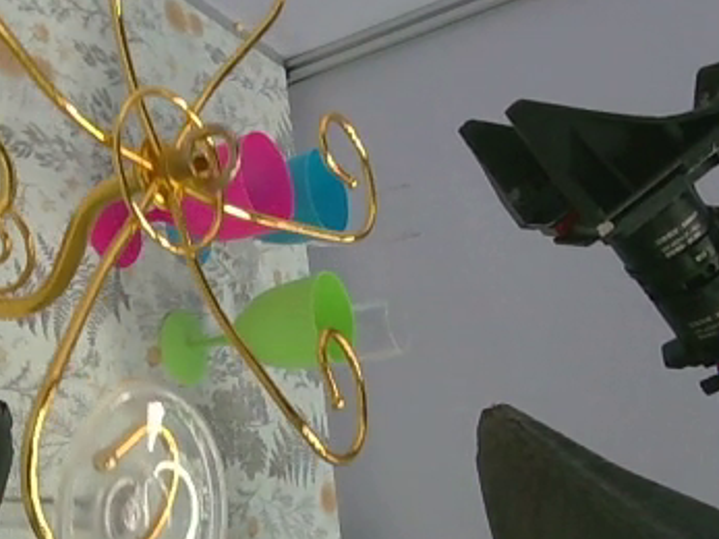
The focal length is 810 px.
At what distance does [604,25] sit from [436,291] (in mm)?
378

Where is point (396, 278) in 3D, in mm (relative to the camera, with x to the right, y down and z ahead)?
(47, 13, 1091)

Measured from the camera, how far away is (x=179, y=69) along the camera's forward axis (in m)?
0.886

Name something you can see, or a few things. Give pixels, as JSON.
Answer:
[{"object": "glass", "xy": [141, 517]}]

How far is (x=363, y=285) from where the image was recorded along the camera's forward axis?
3.634ft

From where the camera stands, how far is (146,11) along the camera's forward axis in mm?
850

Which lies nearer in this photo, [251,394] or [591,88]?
[251,394]

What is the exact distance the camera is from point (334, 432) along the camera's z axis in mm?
1052

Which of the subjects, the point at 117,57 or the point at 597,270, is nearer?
the point at 117,57

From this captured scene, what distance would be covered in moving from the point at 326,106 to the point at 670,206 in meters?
0.742

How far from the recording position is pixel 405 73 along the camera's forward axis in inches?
44.43

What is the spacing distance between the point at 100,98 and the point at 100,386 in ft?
0.905

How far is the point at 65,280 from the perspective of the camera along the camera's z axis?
0.299 m

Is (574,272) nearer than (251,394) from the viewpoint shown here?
No

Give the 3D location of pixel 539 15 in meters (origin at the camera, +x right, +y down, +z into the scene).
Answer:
(0.222, -0.318, 1.061)

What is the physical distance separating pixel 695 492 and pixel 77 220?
81.9cm

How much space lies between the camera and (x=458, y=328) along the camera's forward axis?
1045 millimetres

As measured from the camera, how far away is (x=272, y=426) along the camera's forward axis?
90.3 cm
